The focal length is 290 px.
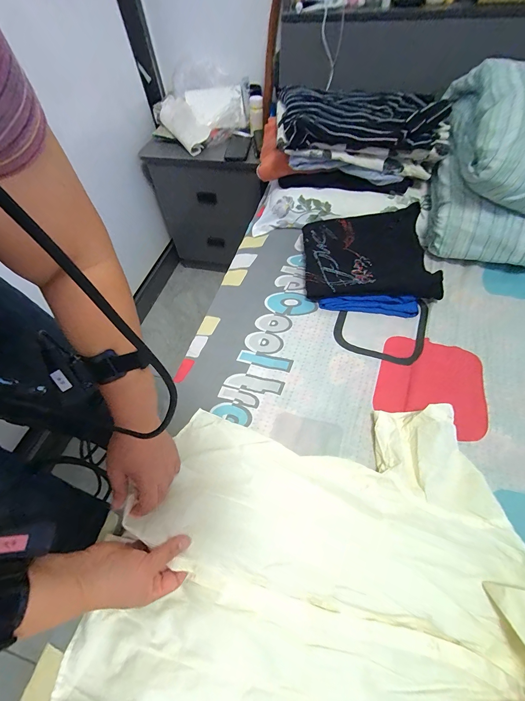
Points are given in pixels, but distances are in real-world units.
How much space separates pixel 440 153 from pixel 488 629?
0.89 metres

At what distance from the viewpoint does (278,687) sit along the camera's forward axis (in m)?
0.34

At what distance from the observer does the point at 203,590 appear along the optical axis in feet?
1.26

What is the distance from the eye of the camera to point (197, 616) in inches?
14.76

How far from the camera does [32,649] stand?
0.74 metres

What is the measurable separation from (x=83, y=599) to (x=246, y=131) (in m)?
1.36

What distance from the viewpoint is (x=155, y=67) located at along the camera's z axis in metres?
1.16

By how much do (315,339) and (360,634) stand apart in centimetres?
44.5

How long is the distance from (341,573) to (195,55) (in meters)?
1.71

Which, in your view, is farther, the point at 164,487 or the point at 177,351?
the point at 177,351

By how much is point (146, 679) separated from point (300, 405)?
0.40 meters

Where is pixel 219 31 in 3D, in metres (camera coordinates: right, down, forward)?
(-0.164, -1.212, 1.115)

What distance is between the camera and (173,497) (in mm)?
421

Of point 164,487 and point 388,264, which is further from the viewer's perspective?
point 388,264

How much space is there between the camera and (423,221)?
2.482 ft

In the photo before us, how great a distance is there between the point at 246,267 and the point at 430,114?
55.6 centimetres

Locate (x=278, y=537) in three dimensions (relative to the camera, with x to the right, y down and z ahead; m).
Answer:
(0.022, 0.254, 0.400)

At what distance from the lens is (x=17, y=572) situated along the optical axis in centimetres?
26.5

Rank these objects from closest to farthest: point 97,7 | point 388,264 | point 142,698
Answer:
point 142,698 → point 388,264 → point 97,7

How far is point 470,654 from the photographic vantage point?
0.35 m

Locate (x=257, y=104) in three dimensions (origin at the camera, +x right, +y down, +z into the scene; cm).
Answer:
(-1.8, -88.6, 105.7)

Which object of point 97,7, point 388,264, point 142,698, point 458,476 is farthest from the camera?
point 97,7

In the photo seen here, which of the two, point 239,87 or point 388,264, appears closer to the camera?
point 388,264
